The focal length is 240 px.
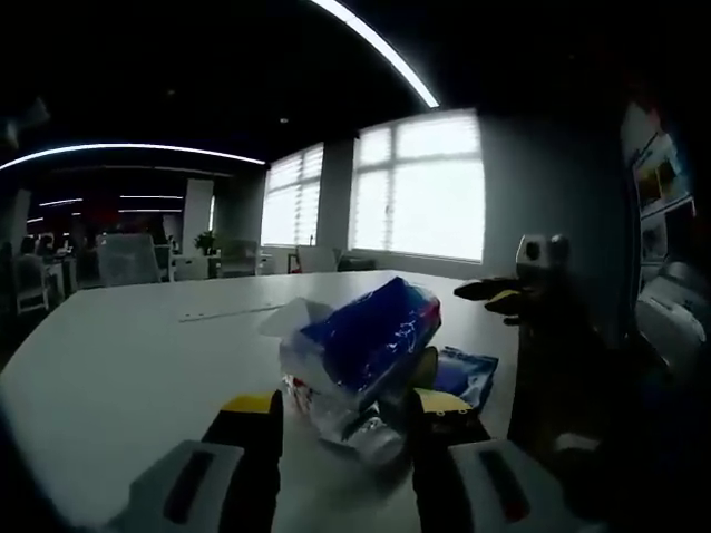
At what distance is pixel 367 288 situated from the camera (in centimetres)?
104.5

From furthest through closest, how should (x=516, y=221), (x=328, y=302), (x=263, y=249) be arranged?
(x=263, y=249) > (x=516, y=221) > (x=328, y=302)

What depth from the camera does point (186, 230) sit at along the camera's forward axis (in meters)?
4.66

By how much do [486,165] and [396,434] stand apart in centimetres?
265.5

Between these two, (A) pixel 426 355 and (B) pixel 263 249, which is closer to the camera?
(A) pixel 426 355

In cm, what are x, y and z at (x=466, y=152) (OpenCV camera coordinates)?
(125.0, -131.1, 224.2)

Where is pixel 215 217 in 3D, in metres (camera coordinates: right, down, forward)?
(-3.739, -1.361, 5.477)

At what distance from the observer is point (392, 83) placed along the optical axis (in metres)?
2.33

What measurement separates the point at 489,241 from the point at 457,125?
4.765 feet

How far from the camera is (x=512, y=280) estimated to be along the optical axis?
29.8 cm

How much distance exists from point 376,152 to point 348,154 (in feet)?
1.61

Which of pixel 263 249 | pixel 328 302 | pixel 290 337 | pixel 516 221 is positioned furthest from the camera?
pixel 263 249

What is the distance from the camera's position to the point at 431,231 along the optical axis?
2598mm

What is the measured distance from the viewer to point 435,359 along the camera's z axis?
21.9 centimetres

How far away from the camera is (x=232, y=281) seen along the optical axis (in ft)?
3.19

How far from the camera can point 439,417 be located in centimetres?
7.5

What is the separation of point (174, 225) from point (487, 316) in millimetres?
6308

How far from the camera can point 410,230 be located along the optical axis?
2792 mm

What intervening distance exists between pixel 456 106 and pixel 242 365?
3.18 metres

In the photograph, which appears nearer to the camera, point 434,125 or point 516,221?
point 516,221

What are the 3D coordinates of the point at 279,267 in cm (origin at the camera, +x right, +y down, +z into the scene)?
(-140.7, 0.1, 421.6)

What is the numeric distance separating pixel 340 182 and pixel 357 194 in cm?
36.7

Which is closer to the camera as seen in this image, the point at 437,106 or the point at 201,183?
the point at 437,106
